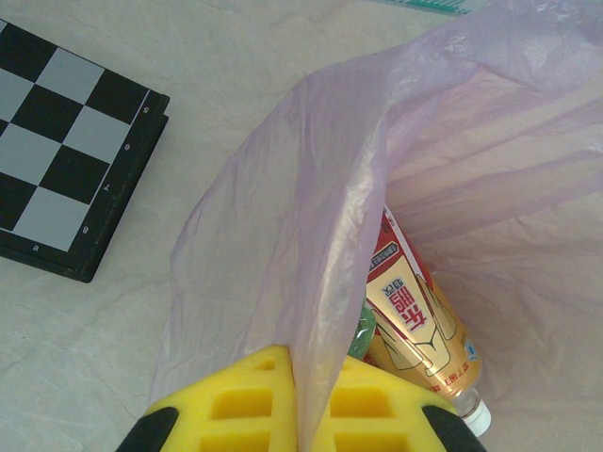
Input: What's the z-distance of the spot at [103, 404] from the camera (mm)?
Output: 312
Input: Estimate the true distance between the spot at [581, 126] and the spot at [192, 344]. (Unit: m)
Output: 0.323
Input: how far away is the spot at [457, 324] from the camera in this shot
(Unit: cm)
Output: 24.1
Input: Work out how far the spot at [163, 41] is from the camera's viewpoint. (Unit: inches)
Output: 15.5
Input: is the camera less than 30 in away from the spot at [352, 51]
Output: yes
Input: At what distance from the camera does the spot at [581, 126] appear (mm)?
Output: 188
